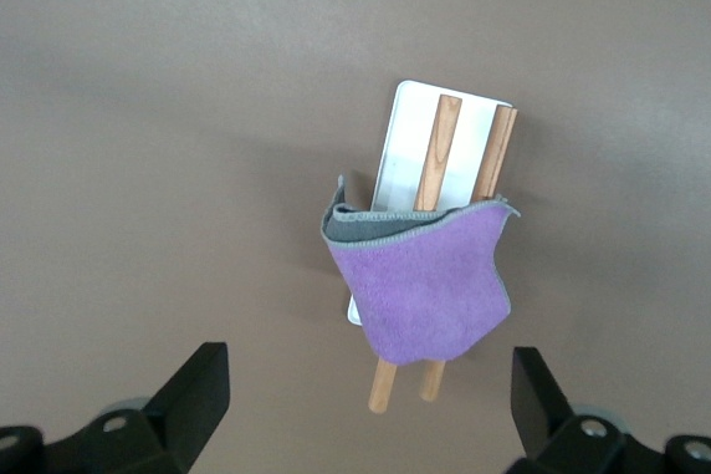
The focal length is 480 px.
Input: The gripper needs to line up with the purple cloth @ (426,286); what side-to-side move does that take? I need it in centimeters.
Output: right: 2.7 cm
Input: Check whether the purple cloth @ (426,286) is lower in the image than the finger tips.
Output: no
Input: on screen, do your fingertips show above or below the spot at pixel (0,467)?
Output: above
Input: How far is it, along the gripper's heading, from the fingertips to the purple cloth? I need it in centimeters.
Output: ~16.4 cm
